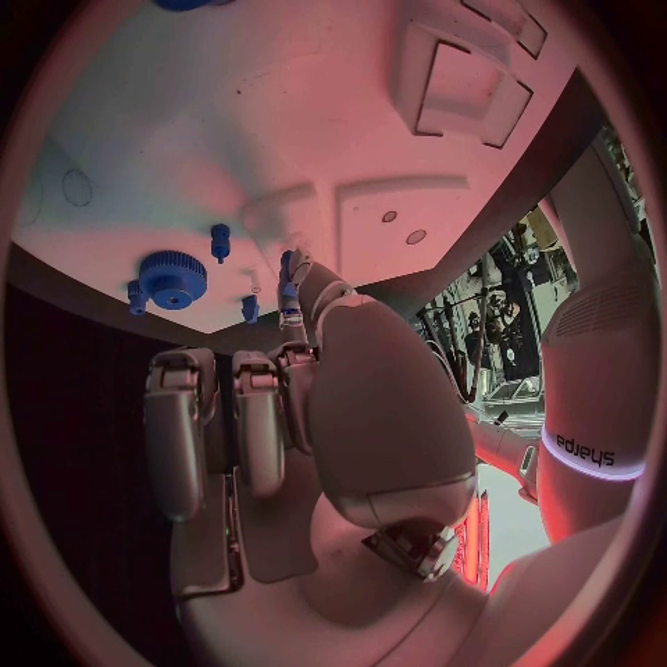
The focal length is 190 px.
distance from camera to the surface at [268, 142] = 71 millimetres.
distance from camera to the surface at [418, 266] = 245 millimetres.
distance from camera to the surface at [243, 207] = 104 millimetres.
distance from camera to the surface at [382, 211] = 131 millimetres.
